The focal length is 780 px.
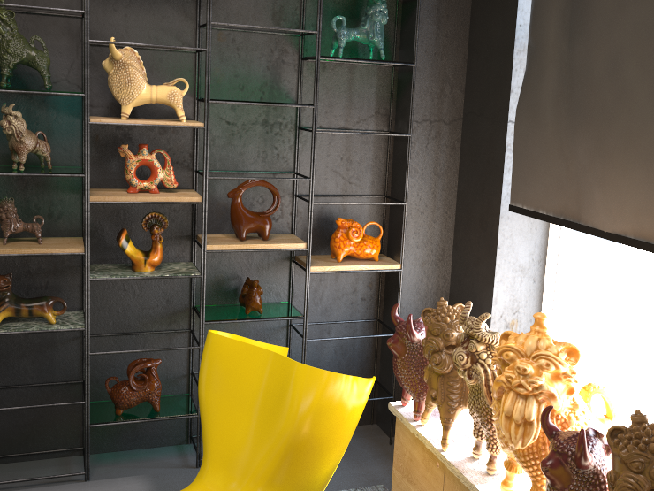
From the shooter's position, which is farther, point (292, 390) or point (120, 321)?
point (120, 321)

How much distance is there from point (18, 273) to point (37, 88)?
0.84 meters

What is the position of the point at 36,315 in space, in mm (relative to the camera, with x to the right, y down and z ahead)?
(-1263, 303, 3480)

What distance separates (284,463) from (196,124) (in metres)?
1.56

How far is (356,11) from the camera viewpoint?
3.85 metres

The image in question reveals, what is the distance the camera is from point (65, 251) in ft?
11.1

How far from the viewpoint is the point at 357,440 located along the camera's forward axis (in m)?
4.14

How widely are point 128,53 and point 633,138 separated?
2.10 meters

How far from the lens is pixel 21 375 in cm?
370

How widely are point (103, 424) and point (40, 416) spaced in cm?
39

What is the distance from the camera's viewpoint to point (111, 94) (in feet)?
11.7

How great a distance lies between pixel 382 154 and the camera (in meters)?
4.05

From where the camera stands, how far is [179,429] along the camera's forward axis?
399 centimetres

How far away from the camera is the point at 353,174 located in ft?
13.2

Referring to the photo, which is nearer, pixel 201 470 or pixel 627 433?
pixel 627 433

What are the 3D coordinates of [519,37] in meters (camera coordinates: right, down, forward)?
(0.87, -0.94, 3.48)

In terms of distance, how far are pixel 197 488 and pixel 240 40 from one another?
2042 millimetres

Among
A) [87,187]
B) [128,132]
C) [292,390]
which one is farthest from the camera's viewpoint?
[128,132]

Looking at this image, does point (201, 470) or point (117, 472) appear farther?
point (117, 472)

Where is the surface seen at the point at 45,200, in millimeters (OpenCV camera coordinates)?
(-1265, -204, 3577)

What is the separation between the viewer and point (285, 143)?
387 cm

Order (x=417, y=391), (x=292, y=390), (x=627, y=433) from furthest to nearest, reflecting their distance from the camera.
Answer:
(x=417, y=391) > (x=292, y=390) > (x=627, y=433)

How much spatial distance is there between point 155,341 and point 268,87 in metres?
1.35
